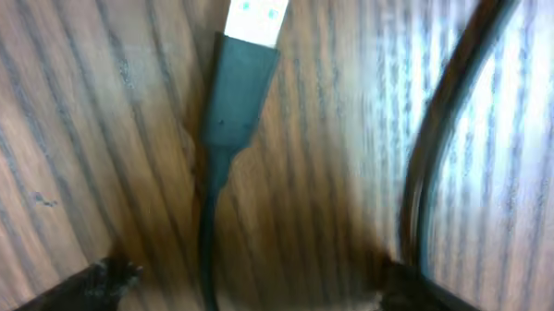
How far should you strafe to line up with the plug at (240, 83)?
Left 3 mm.

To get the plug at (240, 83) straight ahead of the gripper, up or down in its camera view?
Up.

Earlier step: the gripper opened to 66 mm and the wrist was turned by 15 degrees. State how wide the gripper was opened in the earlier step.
The gripper was opened to 66 mm.

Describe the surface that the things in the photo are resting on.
They are resting on a brown surface with dark, wood-like grain lines.

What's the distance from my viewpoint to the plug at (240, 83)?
71 mm.

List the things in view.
A dark USB plug with its cable, another dark cable on the right, a wood-grain surface, and two blurry dark gripper tips at the bottom edge are in view.

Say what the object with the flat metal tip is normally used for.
Charging devices or transferring data

